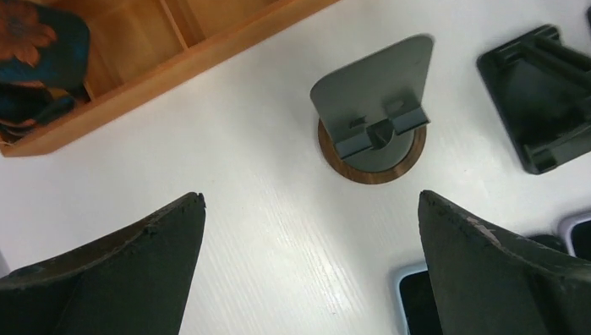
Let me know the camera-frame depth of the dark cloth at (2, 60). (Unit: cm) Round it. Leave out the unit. 23
